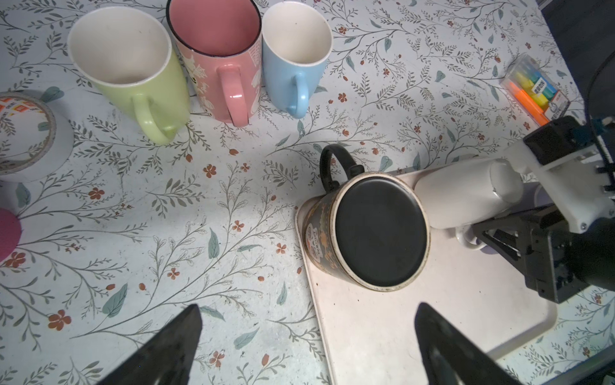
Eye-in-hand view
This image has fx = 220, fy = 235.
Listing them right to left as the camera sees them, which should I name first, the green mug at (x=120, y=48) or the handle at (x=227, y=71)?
the handle
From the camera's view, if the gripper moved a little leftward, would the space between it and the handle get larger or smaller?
smaller
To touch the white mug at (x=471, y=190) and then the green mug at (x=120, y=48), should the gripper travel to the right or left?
left
